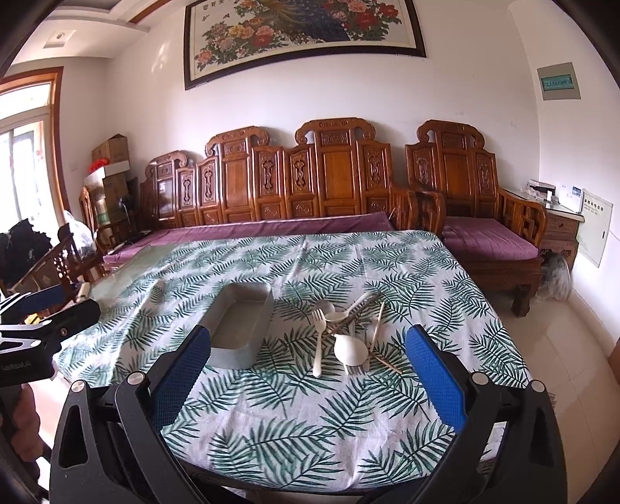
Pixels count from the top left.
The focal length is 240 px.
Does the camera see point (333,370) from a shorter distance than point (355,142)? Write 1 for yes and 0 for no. 1
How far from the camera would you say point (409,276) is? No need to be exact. 59 centimetres
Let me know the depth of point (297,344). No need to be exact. 43 centimetres
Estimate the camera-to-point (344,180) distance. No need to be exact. 145 centimetres
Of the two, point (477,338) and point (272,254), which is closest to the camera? point (477,338)
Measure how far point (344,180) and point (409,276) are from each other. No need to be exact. 102 centimetres
